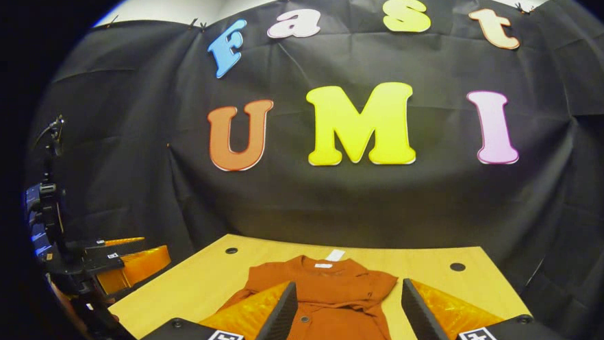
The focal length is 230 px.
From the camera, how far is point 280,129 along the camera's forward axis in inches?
31.52

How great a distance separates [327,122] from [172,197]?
873 mm

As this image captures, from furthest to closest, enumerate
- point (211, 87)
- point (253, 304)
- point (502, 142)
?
point (211, 87) → point (502, 142) → point (253, 304)

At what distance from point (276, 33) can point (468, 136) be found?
0.911 metres

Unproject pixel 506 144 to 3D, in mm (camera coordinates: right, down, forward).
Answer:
(697, -133, 515)

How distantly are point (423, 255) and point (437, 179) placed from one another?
1.010ft

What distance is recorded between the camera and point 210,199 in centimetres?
94.7

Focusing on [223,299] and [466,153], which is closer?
[223,299]

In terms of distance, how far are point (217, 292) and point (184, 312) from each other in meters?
0.138

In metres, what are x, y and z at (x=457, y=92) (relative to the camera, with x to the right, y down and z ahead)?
(0.523, -0.334, 0.589)

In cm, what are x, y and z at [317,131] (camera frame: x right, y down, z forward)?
(5.0, -15.1, 75.8)

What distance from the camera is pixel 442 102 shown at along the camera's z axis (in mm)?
611

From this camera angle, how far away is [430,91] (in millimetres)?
626

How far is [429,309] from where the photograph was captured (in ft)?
0.265

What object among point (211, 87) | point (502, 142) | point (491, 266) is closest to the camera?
point (491, 266)

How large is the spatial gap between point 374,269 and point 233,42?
1.265 meters

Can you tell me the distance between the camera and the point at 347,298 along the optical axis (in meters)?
0.429

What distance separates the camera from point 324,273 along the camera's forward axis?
0.587 m

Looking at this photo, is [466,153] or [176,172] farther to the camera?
[176,172]

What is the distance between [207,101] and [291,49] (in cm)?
45.4

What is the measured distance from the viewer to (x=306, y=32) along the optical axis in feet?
2.499

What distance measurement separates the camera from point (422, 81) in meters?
0.637
